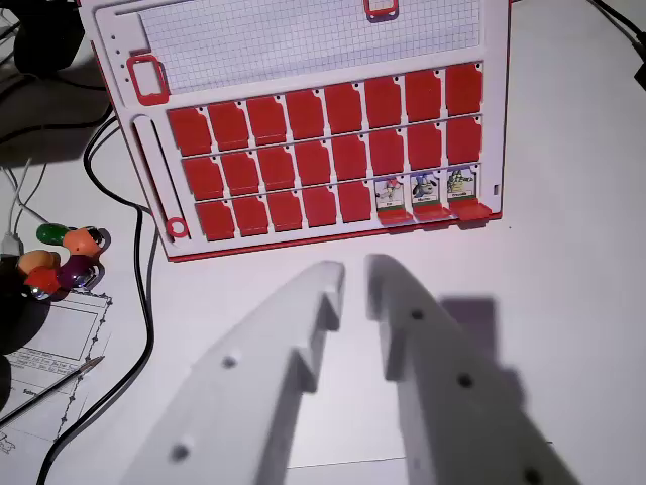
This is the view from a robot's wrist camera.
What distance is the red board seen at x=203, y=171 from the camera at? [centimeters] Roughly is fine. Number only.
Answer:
29
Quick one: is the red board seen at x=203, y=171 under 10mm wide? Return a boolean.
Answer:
False
